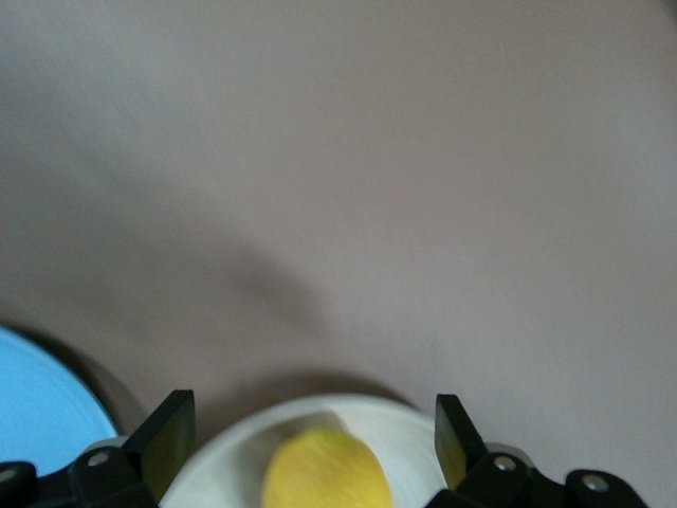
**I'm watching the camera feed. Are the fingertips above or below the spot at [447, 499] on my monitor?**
above

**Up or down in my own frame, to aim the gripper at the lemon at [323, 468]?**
down

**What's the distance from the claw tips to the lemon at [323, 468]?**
1.3 inches

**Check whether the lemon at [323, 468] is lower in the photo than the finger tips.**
yes

